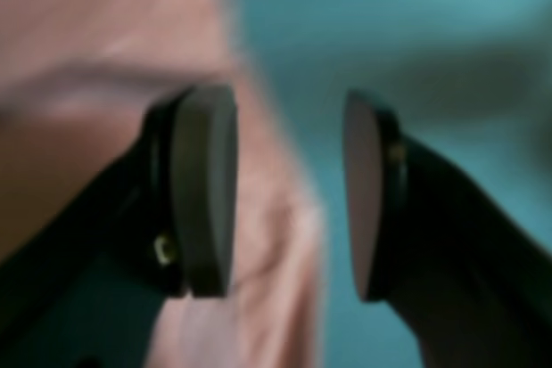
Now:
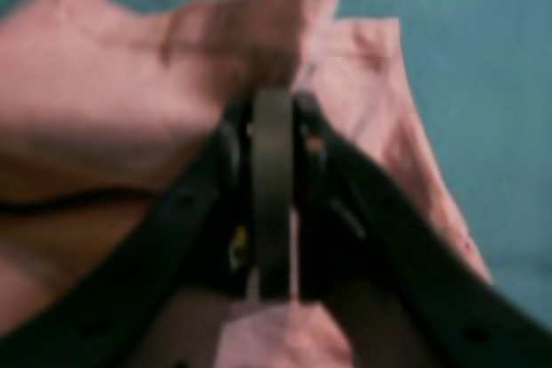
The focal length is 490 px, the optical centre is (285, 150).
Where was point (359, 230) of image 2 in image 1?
on the gripper
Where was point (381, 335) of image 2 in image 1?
on the gripper
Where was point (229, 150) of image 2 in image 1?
on the gripper
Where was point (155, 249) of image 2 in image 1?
on the gripper
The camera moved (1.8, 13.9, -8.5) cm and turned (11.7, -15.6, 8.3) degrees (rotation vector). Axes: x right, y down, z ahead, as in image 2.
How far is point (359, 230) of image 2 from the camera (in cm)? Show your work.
In image 1: it moves with the camera, so can't triangulate
Depth by eye ≈ 7.9 cm
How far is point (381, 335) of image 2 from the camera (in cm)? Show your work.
In image 1: it moves with the camera, so can't triangulate
Depth by eye ≈ 7.4 cm
